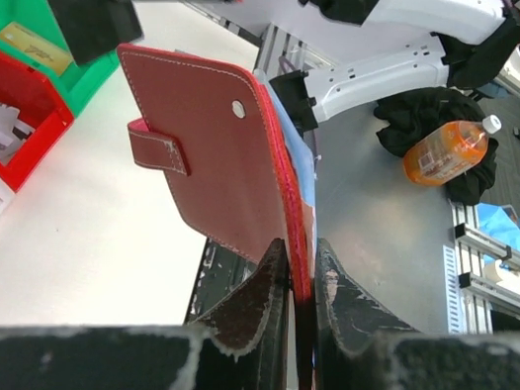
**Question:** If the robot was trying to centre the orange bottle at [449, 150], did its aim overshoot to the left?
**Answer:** yes

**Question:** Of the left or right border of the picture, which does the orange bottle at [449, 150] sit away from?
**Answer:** left

